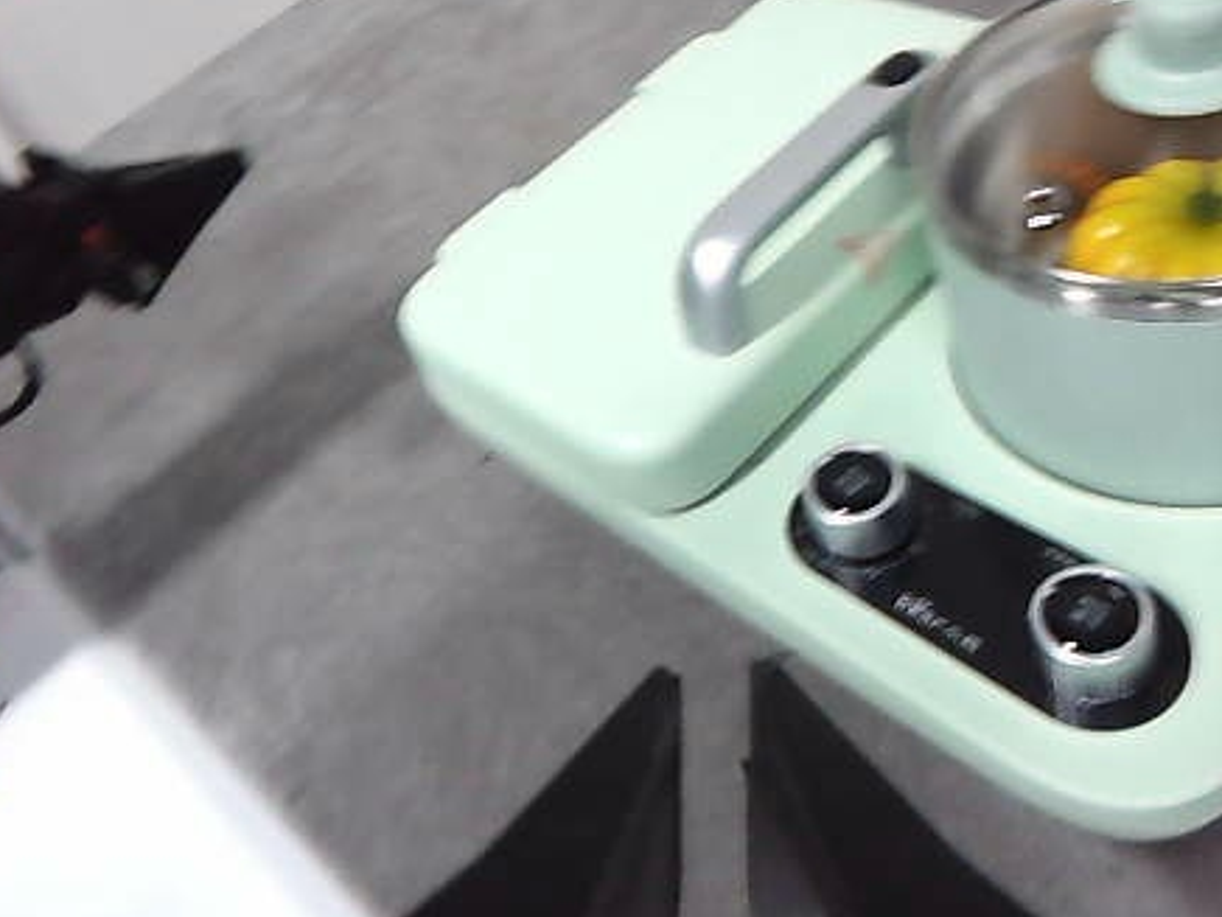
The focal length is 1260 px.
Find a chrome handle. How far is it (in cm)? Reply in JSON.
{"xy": [870, 113], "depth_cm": 43.9}
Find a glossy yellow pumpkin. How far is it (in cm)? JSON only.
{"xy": [1181, 220], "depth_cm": 38.5}
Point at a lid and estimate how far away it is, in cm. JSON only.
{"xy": [1130, 93], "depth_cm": 35.4}
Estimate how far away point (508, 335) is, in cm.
47.2
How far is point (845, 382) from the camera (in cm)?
45.4
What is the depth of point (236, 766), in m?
0.481
